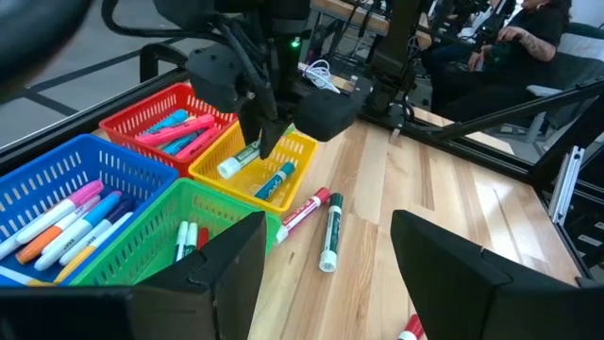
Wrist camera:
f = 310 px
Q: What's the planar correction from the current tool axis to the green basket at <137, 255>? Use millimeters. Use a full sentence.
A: The in-plane displacement from the gripper axis to the green basket at <137, 255> amounts to 159mm left and 105mm down.
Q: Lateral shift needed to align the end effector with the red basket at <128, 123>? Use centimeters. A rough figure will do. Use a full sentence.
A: Lining my fingers up with the red basket at <128, 123> takes a sideways move of 23cm left.
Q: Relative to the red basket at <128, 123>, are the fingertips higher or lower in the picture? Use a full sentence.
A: The fingertips are lower in the picture.
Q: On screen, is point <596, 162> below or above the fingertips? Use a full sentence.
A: Point <596, 162> appears above the fingertips in the image.
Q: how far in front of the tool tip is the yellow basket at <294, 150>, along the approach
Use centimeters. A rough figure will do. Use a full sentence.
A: The fingertips would draw level with the yellow basket at <294, 150> after a forward move of 33cm.
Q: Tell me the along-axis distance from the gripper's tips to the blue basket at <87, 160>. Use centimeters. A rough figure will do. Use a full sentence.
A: To be level with the blue basket at <87, 160>, the gripper must still advance 21cm.
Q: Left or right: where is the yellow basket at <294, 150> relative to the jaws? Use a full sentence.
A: In the photo, the yellow basket at <294, 150> is found to the left of the gripper.
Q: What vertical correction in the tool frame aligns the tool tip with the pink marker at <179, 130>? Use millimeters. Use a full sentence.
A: The up/down move of the end effector in its own frame that lines it up with the pink marker at <179, 130> is 31mm down.
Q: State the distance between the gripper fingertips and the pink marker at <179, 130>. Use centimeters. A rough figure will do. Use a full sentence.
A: The pink marker at <179, 130> lies roughly 36cm from the fingertips.
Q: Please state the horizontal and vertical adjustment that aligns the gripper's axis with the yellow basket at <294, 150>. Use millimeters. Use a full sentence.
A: To center the yellow basket at <294, 150> on the tool axis, the gripper moves 24mm left and 65mm down.
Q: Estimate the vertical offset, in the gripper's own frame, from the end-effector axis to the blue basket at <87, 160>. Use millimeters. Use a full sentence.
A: For the arm to point straight at the blue basket at <87, 160>, its up/down shift in the gripper frame is 42mm down.
